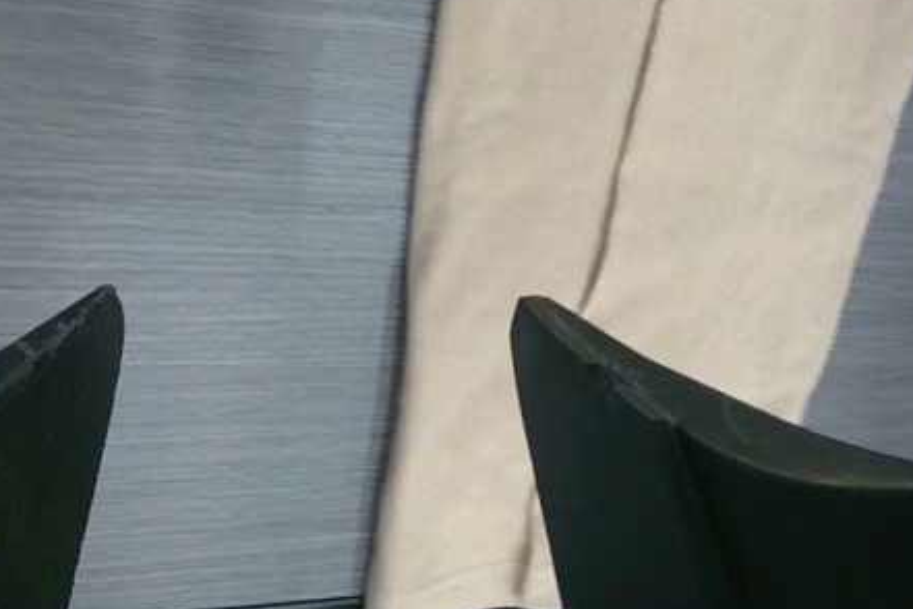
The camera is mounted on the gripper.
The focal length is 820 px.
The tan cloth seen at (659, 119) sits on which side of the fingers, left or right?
Right for the tan cloth seen at (659, 119).
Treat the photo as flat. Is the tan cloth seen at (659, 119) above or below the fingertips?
The tan cloth seen at (659, 119) appears above the fingertips in the photo.
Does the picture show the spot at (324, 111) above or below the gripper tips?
In the picture, the spot at (324, 111) is above the gripper tips.
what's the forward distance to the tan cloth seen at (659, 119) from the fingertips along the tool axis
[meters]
Looks like 0.132 meters.
